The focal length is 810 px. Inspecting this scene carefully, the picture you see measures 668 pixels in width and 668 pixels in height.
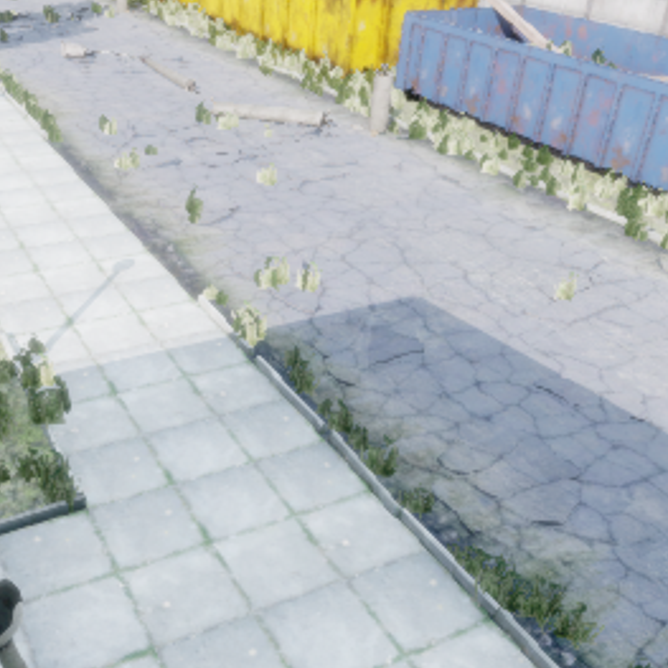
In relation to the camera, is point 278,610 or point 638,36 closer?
point 278,610

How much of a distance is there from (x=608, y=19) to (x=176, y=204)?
17404 mm

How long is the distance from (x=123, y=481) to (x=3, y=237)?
24.0 feet

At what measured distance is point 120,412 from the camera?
10.00 m

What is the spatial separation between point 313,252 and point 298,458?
593cm

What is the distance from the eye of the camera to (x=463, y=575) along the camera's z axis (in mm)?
8060

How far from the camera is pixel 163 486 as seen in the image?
29.2 ft

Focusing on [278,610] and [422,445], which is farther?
[422,445]

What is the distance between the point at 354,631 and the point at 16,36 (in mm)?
28429

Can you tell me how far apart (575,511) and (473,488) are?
3.59 ft

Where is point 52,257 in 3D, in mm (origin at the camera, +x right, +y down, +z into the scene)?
(-4955, -1312, 13669)

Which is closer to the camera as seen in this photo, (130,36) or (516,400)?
(516,400)

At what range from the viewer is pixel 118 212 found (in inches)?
617

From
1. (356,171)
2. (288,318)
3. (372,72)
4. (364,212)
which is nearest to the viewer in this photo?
(288,318)

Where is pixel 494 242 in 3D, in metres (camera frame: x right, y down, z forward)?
(2.86, -1.67, 15.81)

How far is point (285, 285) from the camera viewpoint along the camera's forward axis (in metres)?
13.4

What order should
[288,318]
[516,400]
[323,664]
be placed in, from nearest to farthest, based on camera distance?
[323,664]
[516,400]
[288,318]

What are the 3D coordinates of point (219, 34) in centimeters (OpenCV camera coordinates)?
(-451, -1127, 3091)

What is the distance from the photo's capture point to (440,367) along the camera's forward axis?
11708 millimetres

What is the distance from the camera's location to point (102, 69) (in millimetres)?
25670

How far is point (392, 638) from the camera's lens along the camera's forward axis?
7452 millimetres

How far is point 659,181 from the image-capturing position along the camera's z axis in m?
18.4

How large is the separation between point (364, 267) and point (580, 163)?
733cm
